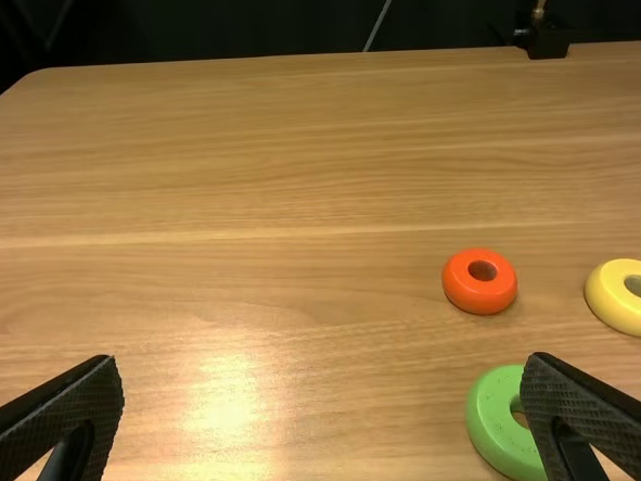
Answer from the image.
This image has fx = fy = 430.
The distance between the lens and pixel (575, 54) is 21 in.
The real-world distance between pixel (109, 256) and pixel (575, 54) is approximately 23 in.
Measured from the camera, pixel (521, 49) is 22 in away.
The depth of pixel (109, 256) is 12 in.
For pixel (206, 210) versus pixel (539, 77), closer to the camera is pixel (206, 210).
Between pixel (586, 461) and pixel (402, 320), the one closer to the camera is pixel (586, 461).
